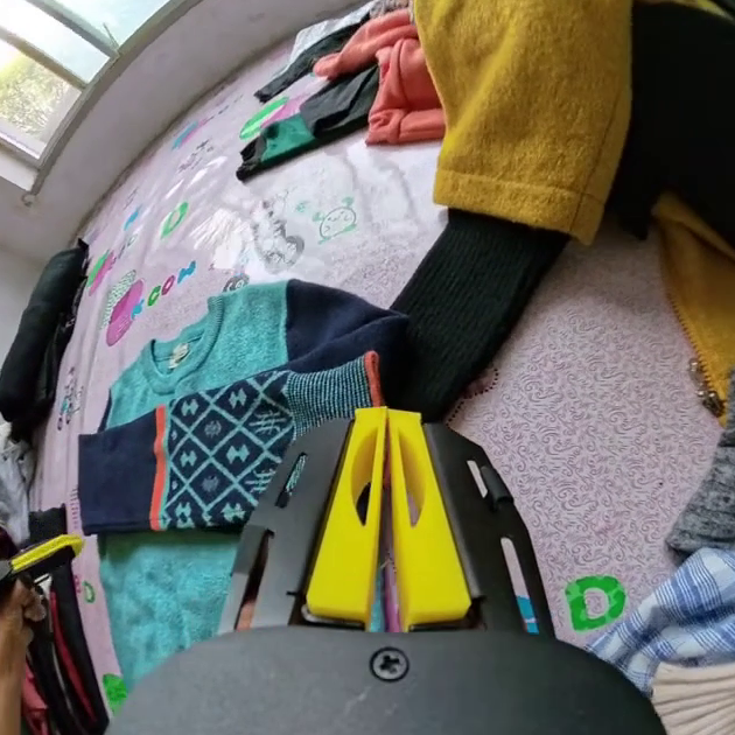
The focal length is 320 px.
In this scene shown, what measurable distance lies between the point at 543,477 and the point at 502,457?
0.089 ft

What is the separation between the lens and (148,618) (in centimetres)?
24.3

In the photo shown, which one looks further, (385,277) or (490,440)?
(385,277)

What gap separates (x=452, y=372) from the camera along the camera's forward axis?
7.74 inches

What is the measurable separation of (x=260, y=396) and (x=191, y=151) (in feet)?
2.540

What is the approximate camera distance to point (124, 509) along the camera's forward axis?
0.281m

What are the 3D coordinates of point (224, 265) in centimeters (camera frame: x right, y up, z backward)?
(-17.1, 12.5, -36.7)

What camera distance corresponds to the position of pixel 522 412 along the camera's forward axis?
0.183 metres

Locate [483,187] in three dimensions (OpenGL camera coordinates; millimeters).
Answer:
(77, 126, -200)

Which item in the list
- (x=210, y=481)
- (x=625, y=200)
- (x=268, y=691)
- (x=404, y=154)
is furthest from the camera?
(x=404, y=154)

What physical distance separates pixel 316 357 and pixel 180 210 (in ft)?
1.674

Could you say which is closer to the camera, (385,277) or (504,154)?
(504,154)

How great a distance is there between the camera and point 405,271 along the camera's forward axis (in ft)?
0.825

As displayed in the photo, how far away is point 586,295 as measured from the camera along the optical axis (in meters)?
0.188

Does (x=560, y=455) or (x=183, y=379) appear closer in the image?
(x=560, y=455)

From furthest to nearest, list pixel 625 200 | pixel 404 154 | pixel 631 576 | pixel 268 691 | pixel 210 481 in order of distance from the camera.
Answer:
pixel 404 154, pixel 210 481, pixel 625 200, pixel 631 576, pixel 268 691

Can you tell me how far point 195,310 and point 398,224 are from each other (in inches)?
10.06

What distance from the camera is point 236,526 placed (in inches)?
9.20

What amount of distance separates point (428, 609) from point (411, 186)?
318 millimetres

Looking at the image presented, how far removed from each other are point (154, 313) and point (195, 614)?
391 millimetres

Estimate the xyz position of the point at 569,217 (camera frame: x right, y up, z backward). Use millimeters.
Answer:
(116, 91, -161)

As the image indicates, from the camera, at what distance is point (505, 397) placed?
19.0cm

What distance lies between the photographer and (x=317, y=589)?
0.056m
